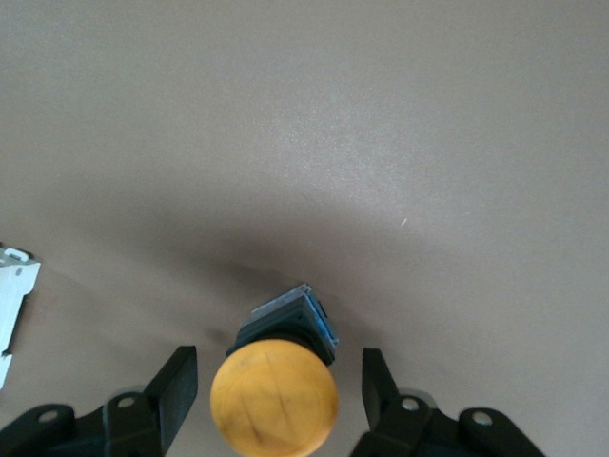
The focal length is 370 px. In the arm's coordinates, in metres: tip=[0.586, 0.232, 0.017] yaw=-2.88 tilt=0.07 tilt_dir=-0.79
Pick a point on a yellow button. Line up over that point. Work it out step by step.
Yellow button: at (274, 399)
Where the gripper would land: (282, 364)
Offset right in the picture ≈ 0.002 m
Offset up in the picture ≈ 0.013 m (measured parallel to the ground, though from here the point appears below the landing spot)
Picture right, in the arm's axes = (cos(yaw), sin(yaw)) = (cos(-2.88), sin(-2.88)) = (-0.966, -0.259)
Picture up, in the arm's axes = (-sin(yaw), cos(yaw)) = (0.259, -0.966)
Move = offset right * picture right + offset up * picture up = 0.002 * (-0.966, -0.259) + 0.013 * (0.259, -0.966) = (0.001, -0.013) m
Goal = tip + move = (0.586, 0.232) + (0.001, -0.013) = (0.587, 0.219) m
Length of the move = sqrt(0.001^2 + (-0.013)^2) = 0.013 m
Lined up to begin with (within 0.02 m)? 0.013 < 0.02, so yes
